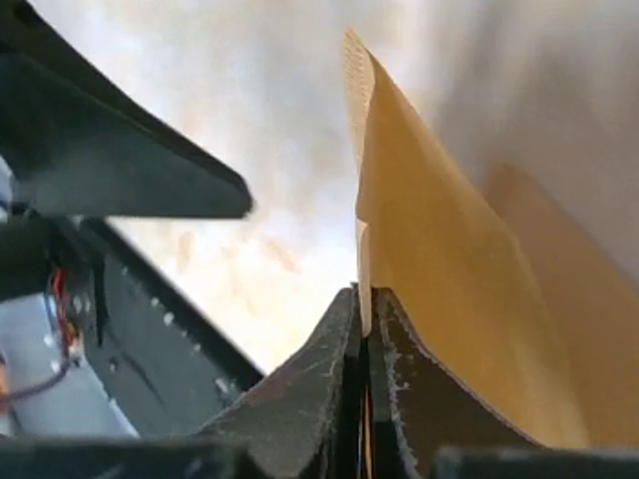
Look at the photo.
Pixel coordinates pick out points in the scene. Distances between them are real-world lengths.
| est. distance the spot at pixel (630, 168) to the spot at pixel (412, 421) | 10.4 cm. |
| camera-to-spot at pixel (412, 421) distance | 8.2 cm. |
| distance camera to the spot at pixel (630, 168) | 15.7 cm. |
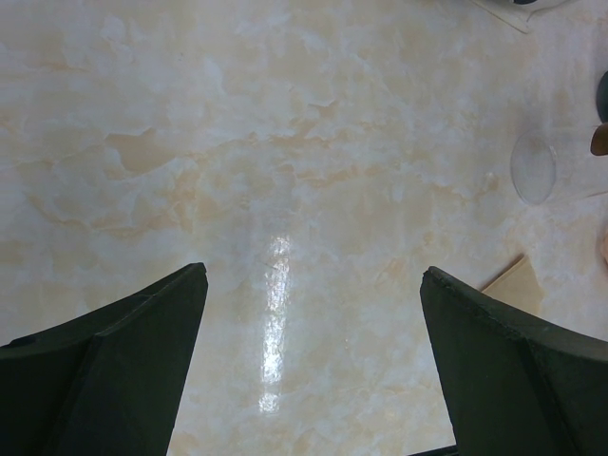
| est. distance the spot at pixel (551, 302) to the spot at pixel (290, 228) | 35.7 cm. |
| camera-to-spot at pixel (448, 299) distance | 11.7 cm. |
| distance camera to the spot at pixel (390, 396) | 34.0 cm. |
